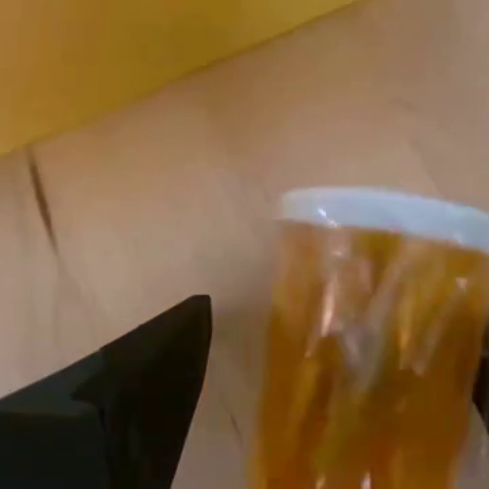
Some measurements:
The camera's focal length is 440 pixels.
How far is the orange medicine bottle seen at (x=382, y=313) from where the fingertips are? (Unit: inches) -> 1.0 in
